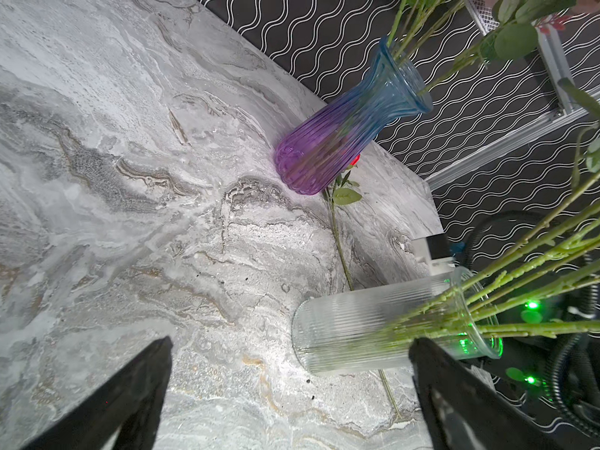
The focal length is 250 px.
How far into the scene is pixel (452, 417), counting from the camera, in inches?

3.3 in

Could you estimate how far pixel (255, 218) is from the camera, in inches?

13.8 in

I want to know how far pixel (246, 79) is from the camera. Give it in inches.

17.7 in

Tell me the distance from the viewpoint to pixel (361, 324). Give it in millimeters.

273 mm

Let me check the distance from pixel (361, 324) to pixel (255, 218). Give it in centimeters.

18.3 cm

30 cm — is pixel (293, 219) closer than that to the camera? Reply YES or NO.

NO

